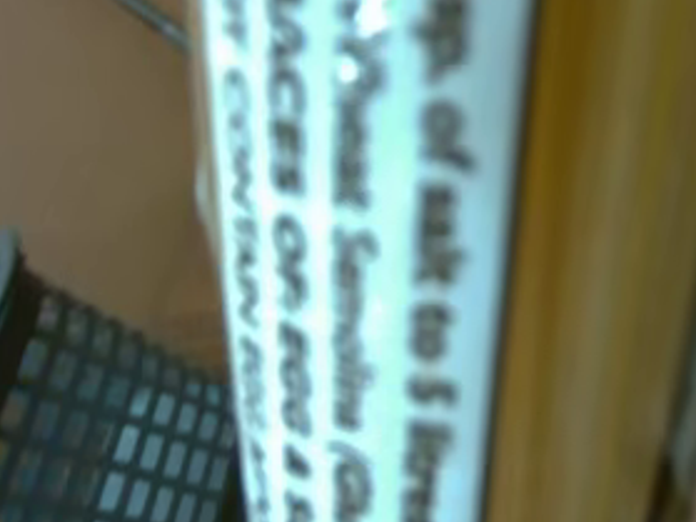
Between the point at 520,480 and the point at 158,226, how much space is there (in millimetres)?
1100

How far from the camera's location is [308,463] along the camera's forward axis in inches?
2.65

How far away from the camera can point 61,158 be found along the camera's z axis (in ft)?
3.43

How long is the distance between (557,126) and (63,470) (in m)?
0.61

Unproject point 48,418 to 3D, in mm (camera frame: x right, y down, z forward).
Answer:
(-208, 111, 599)

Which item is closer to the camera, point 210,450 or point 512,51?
point 512,51

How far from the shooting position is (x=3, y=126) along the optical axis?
3.278ft

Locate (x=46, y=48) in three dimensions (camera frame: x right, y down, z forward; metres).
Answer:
(-0.355, -0.254, 1.024)

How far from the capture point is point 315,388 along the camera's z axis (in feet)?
0.21

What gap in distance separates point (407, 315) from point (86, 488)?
1.991 feet

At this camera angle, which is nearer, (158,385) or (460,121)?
(460,121)

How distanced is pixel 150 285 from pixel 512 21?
1.08 meters

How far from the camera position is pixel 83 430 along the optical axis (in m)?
0.62

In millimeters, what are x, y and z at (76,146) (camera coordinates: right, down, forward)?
(-331, -142, 1054)

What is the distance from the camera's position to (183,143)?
1150 millimetres

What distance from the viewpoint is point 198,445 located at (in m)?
0.69

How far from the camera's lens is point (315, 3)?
56 millimetres

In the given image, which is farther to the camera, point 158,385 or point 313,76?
point 158,385

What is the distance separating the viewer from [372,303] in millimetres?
62

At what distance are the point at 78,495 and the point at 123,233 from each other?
0.54m

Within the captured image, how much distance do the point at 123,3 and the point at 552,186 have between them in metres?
1.04
